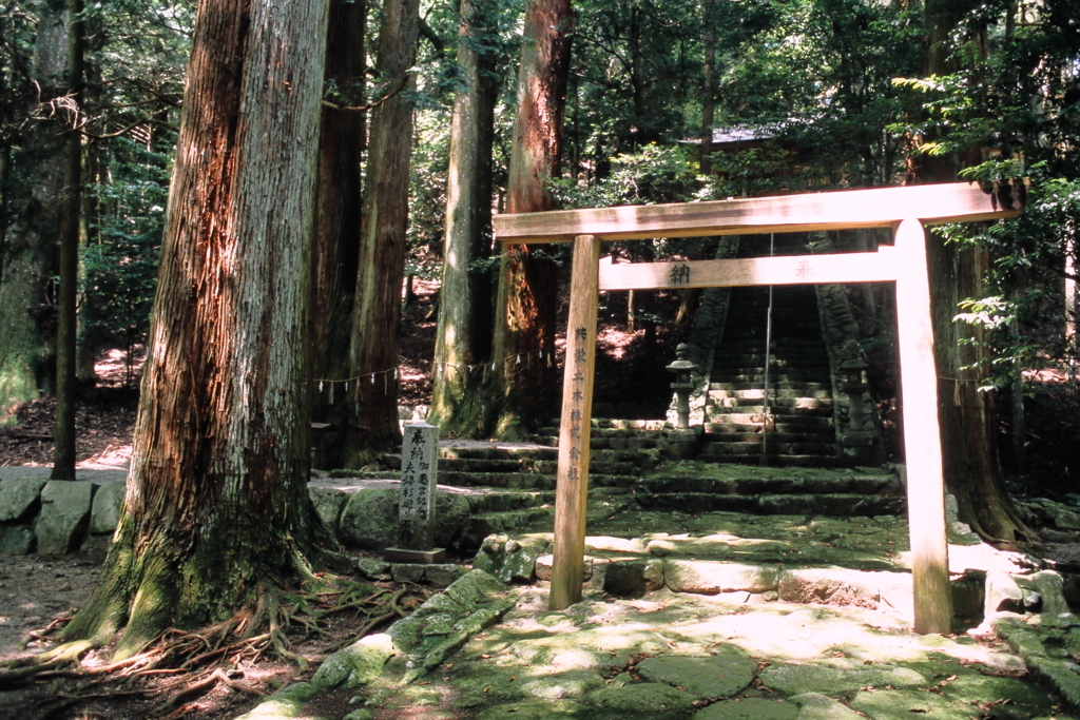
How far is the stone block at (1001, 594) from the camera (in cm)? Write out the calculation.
Opposite edges: (988, 570), (988, 617)
Physical size: about 28.0 cm
Apparent size = 617 - 570 = 47 px
Focal length: about 760 px
Depth = focal length * physical size / apparent size = 760 * 28.0 / 47 = 452.8 cm
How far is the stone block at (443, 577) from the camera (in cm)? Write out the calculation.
Opposite edges: (424, 572), (466, 572)
Physical size: about 32.8 cm
Apparent size = 466 - 424 = 42 px
Depth = focal length * physical size / apparent size = 760 * 32.8 / 42 = 593.5 cm
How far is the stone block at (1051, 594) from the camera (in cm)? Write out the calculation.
Opposite edges: (1044, 570), (1055, 613)
Physical size: about 26.6 cm
Apparent size = sqrt((1055 - 1044)^2 + (613 - 570)^2) = 44 px
Depth = focal length * physical size / apparent size = 760 * 26.6 / 44 = 459.5 cm
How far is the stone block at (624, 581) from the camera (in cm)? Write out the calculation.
Opposite edges: (602, 586), (645, 586)
Physical size: about 30.2 cm
Apparent size = 645 - 602 = 43 px
Depth = focal length * physical size / apparent size = 760 * 30.2 / 43 = 533.8 cm
